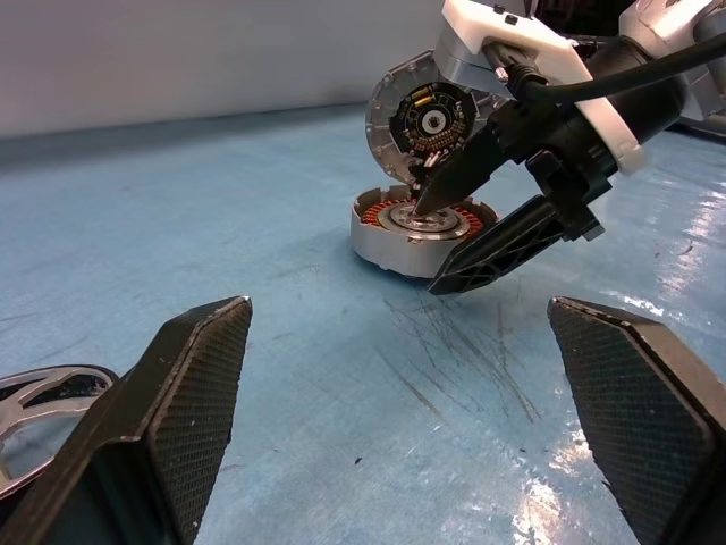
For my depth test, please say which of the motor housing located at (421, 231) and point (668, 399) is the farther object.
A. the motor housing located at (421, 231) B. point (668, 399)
A
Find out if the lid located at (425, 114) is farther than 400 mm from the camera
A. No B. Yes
A
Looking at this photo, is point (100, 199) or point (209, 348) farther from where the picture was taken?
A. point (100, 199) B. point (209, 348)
A
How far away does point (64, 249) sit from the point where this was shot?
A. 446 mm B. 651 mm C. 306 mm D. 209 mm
C
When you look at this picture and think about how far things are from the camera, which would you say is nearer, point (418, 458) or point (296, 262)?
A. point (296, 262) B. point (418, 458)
B
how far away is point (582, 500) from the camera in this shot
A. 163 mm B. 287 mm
A
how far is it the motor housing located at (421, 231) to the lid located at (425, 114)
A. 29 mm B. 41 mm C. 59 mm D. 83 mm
D
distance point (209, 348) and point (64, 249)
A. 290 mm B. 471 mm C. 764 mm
A
